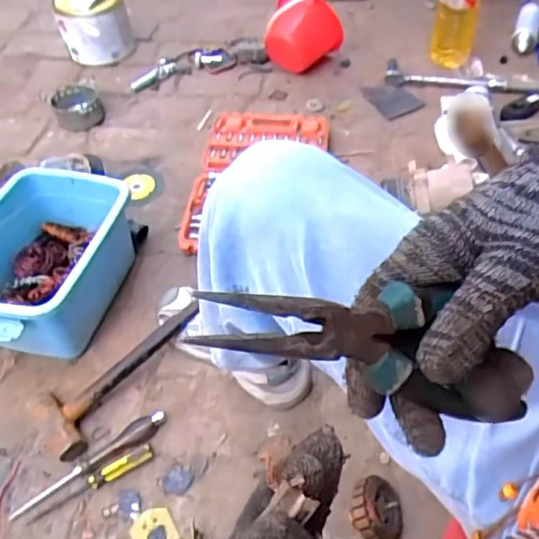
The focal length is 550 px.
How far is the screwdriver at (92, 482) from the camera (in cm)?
71.7
